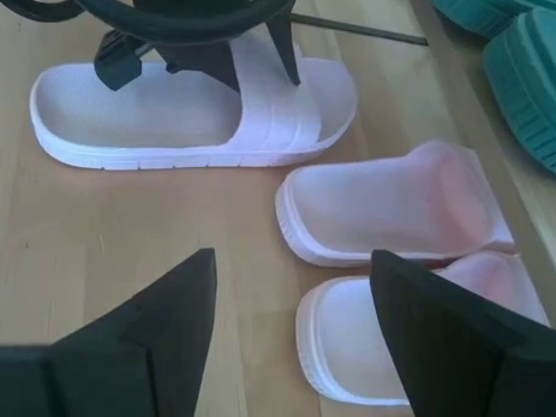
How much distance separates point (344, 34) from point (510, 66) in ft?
0.959

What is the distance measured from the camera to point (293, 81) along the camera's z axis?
0.302 meters

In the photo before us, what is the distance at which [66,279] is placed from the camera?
0.745ft

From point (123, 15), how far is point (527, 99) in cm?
15.9

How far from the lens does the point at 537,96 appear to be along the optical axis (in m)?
0.157

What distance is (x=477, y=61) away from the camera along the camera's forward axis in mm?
193

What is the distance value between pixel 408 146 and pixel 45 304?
32.7 cm

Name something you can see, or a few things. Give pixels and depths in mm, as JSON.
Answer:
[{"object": "slide", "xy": [191, 114], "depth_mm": 311}]

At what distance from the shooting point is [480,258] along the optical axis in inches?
11.62

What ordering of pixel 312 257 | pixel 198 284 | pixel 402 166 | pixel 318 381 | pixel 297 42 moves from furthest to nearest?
pixel 297 42 > pixel 402 166 > pixel 312 257 > pixel 318 381 > pixel 198 284

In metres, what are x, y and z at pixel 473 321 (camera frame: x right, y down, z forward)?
(0.033, 0.019, 0.068)

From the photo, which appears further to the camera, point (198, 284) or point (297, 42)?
point (297, 42)

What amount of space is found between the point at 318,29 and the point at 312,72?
0.335 feet

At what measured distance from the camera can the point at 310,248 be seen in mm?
271

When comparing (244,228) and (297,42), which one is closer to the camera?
(244,228)

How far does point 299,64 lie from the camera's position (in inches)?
13.19

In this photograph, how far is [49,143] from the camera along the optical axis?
24.5 centimetres

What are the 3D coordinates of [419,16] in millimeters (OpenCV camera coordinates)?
(75, -102, 212)
